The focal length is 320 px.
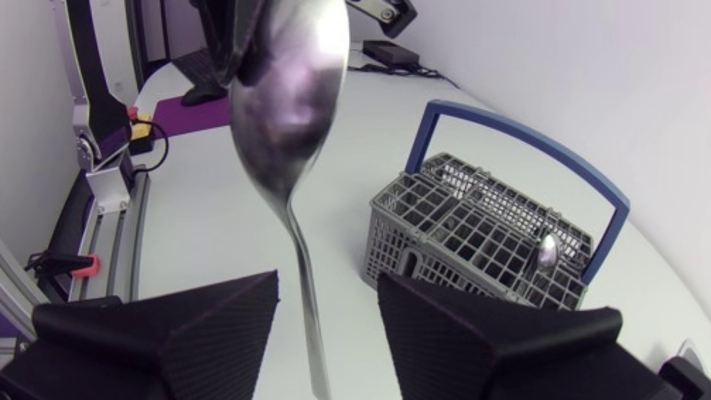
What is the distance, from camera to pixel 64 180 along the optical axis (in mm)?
1422

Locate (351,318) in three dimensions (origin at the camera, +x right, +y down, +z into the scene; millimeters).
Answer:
(-3, 129, 334)

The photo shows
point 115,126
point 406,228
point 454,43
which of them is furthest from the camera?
point 454,43

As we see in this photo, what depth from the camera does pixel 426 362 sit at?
0.08m

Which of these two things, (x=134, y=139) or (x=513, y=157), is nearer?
(x=134, y=139)

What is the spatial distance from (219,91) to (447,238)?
0.73 m

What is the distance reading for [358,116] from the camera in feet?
2.39

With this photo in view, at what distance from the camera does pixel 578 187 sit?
0.59m

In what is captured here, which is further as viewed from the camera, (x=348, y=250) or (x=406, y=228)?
(x=348, y=250)

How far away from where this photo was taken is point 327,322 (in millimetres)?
327

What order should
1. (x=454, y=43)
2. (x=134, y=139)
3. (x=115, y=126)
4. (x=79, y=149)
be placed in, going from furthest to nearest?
(x=454, y=43)
(x=134, y=139)
(x=115, y=126)
(x=79, y=149)

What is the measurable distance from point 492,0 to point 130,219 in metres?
1.00

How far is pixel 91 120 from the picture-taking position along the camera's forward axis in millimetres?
290

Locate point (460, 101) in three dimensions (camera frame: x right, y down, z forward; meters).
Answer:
(0.313, -0.290, 0.886)

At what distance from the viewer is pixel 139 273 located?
0.34 m

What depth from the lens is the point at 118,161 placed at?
0.36m

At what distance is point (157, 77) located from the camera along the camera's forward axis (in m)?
0.94

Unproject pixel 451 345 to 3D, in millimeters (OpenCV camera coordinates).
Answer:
(22, 33, 66)

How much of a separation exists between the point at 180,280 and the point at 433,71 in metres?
1.01

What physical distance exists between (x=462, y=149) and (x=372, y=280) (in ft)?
1.36

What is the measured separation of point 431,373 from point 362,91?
862 millimetres

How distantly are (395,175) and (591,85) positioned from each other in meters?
0.53

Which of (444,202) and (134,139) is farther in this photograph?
(134,139)
